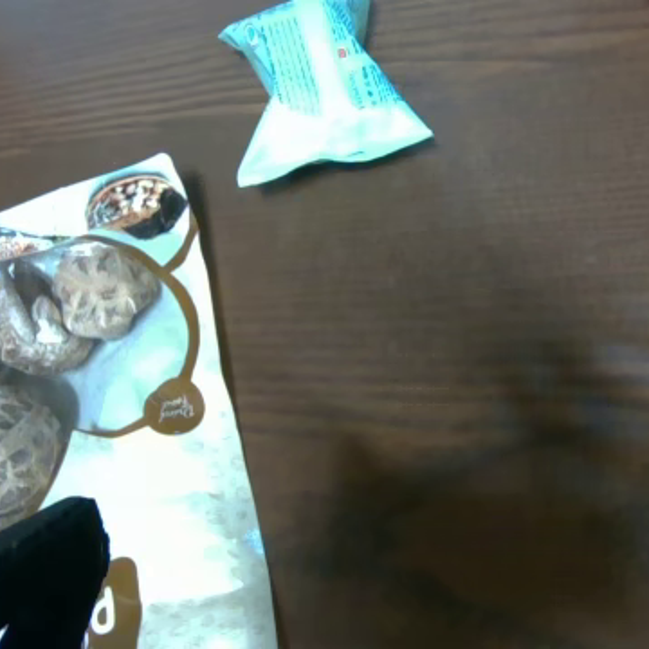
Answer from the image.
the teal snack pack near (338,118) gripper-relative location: 19 mm left, 41 mm up and 199 mm forward
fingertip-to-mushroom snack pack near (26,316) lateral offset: 137 mm left
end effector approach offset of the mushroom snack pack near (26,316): 133 mm
